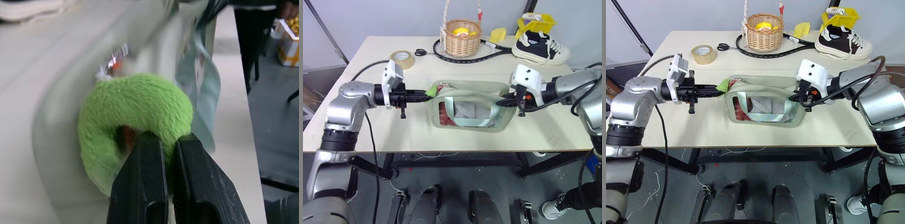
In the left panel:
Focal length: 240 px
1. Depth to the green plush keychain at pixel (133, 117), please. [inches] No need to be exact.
Roughly 4 inches.
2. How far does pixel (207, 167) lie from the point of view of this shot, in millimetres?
Roughly 69 millimetres.
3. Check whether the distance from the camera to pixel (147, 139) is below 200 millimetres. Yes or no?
Yes.
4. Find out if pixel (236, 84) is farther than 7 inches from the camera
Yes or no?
Yes.
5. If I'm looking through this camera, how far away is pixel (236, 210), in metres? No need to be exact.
Roughly 0.06 metres.
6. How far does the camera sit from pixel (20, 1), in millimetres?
Roughly 511 millimetres.
